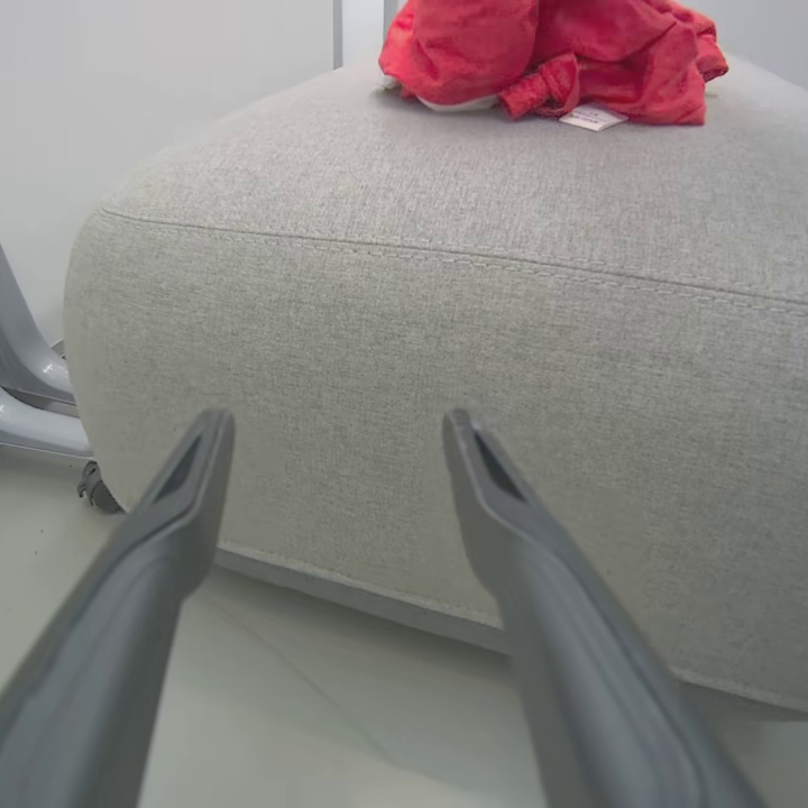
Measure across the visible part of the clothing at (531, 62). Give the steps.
Real span ≈ 21.2 cm
Edge pixels: (380, 62), (725, 62)
Apparent span = 725 - 380 = 345 px
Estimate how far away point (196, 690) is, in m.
0.412
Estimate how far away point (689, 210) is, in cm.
23.3
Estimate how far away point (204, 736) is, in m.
0.386
